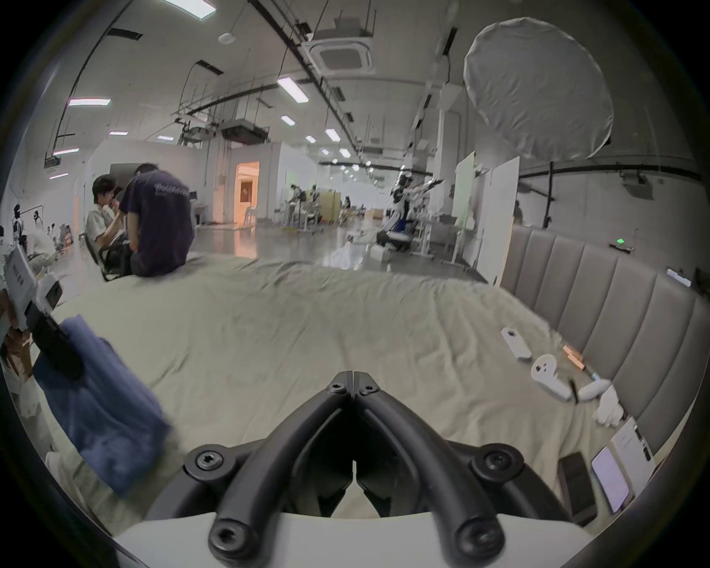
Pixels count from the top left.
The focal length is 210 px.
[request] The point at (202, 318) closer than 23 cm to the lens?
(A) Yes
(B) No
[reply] (B) No
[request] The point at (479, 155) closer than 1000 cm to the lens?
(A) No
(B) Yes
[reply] (B) Yes
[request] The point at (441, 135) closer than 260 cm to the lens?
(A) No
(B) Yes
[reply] (A) No
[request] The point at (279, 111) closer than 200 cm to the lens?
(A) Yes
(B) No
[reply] (B) No
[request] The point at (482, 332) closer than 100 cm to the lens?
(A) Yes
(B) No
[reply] (A) Yes
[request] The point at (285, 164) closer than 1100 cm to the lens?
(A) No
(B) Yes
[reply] (B) Yes
